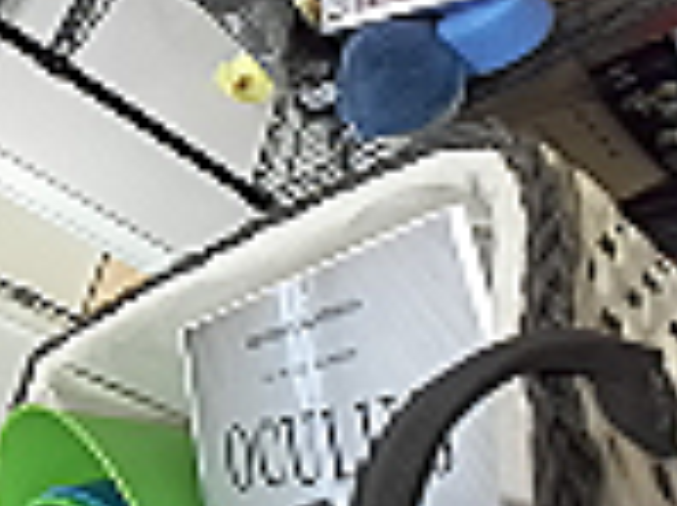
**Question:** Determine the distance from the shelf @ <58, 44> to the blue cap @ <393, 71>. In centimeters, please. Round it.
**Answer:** 52 cm

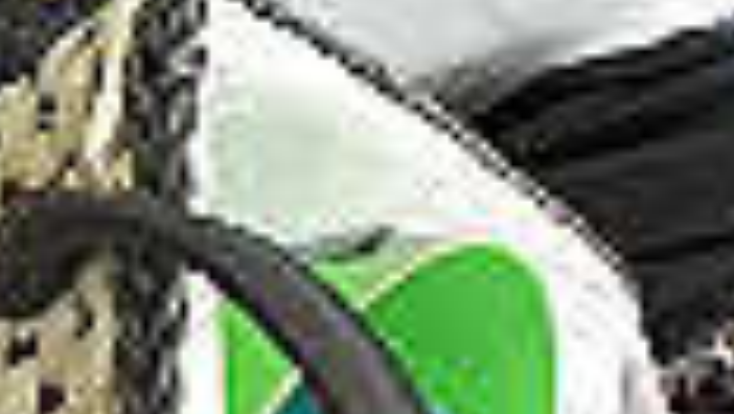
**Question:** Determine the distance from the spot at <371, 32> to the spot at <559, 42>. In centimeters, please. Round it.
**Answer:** 44 cm

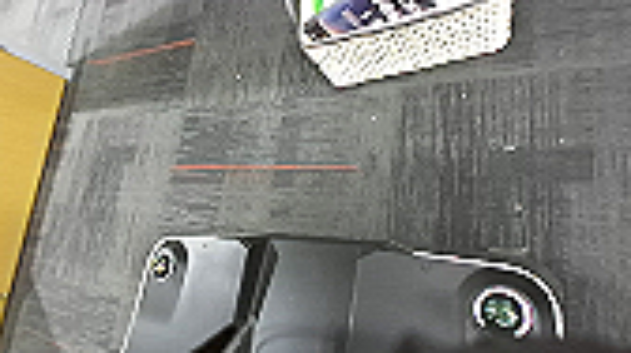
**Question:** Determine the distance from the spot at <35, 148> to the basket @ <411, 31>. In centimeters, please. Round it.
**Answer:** 152 cm

